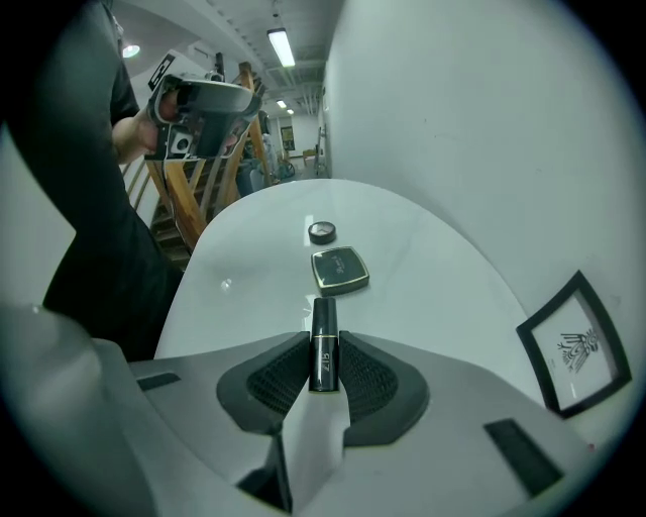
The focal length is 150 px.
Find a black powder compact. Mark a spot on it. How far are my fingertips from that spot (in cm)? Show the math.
Where the fingertips would meet: pixel (312, 329), depth ≈ 10.7 cm
Black powder compact: pixel (339, 270), depth ≈ 18.9 cm
Ahead = object depth - fingertip depth = 18.9 - 10.7 = 8.2 cm
Right of the fingertips ≈ 2.9 cm
Down from the fingertips ≈ -3.8 cm
Distance = √(ahead² + right² + down²) = √(8.2² + 2.9² + (-3.8)²) = 9.5 cm
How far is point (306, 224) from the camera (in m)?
0.315
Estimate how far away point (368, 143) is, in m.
0.707
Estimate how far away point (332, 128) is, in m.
1.793
